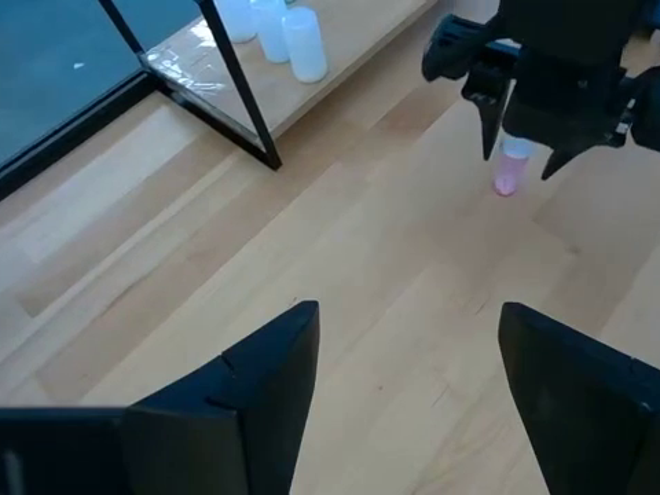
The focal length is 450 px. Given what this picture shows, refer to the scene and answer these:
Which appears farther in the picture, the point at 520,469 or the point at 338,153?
the point at 338,153

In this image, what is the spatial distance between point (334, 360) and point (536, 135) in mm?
218

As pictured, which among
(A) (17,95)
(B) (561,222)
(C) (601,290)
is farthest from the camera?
(A) (17,95)

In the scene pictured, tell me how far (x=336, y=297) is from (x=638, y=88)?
0.858ft

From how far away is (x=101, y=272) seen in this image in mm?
424

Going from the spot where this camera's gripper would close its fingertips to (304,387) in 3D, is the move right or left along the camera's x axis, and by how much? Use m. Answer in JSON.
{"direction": "left", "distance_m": 0.025}

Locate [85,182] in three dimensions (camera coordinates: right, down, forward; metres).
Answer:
(-0.251, -0.068, 0.481)

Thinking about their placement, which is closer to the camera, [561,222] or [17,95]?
[561,222]

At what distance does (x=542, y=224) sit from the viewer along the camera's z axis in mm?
379

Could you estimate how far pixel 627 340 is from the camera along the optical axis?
321 millimetres

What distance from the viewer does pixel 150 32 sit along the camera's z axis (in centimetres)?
205.5

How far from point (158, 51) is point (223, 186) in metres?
0.176

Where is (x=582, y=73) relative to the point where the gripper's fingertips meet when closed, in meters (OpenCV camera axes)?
(0.124, -0.119, 0.132)

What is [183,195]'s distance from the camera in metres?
0.454

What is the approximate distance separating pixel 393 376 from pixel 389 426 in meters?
0.037

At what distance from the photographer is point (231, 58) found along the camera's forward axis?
13.34 inches

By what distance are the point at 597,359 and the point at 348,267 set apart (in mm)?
319

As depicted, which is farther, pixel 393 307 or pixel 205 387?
pixel 393 307

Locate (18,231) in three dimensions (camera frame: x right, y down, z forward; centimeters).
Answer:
(-30.5, -1.5, 46.2)

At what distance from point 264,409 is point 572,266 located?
14.01 inches

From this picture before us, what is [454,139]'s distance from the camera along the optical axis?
1.446ft

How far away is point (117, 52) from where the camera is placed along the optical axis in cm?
201.5

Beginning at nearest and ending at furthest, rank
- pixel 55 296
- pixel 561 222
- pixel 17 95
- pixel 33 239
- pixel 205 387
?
1. pixel 205 387
2. pixel 561 222
3. pixel 55 296
4. pixel 33 239
5. pixel 17 95

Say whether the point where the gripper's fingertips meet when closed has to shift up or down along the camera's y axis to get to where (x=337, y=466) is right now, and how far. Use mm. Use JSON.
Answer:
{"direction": "down", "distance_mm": 135}

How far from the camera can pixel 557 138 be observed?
9.92 inches

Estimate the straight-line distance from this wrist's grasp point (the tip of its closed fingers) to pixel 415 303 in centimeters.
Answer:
26.1

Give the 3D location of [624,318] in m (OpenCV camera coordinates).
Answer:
(0.233, 0.056, 0.329)
